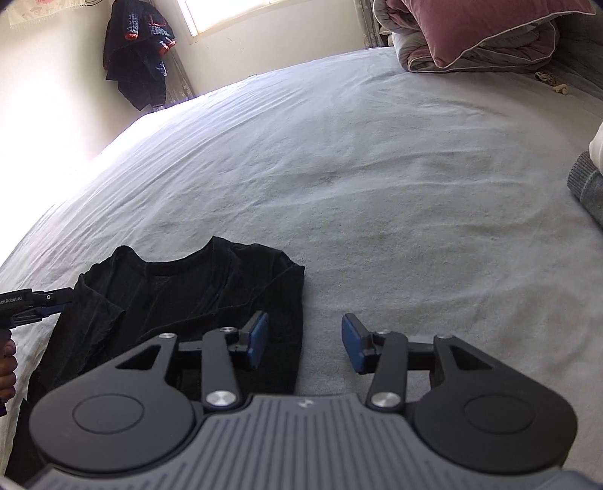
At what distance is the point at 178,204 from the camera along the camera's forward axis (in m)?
0.361

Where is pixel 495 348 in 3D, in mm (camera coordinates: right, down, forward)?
(109, 56, 124)

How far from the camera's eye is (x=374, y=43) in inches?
61.66

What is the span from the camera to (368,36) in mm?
1543

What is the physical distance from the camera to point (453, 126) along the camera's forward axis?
0.978 feet

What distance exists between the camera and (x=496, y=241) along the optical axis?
17.3 centimetres

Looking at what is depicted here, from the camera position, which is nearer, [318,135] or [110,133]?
[318,135]

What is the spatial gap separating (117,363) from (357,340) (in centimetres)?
8.3

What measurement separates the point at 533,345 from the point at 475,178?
0.166 metres

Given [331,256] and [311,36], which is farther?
[311,36]

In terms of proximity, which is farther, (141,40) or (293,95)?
(141,40)

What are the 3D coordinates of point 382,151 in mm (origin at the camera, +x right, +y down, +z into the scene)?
(90, -113, 300)

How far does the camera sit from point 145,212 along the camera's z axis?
38.3 cm

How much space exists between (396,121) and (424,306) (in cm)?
29.1

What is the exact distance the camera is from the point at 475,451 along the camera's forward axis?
3.4cm

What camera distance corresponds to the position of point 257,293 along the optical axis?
19.6cm

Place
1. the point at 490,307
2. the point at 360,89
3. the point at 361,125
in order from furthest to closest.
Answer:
the point at 360,89
the point at 361,125
the point at 490,307

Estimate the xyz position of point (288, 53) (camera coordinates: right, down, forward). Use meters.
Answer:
(-0.122, -1.577, 1.852)

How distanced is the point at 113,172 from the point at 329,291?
2.710 feet

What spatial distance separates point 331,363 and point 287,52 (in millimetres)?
2366

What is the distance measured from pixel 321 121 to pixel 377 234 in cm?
29.0

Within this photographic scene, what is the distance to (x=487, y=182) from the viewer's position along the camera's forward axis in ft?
0.701

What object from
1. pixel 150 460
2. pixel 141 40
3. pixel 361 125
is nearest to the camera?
pixel 150 460
